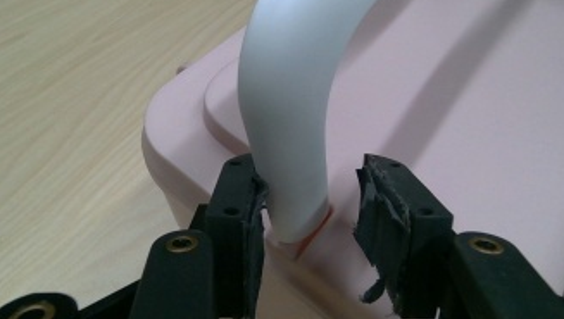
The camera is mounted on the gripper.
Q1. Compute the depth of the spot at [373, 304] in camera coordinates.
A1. 101 mm

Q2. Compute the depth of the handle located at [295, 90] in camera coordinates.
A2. 73 mm

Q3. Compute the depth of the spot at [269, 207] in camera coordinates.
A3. 97 mm

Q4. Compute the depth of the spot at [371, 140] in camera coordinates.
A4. 149 mm

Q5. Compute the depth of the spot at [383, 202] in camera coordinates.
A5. 88 mm

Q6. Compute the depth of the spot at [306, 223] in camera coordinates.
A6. 101 mm

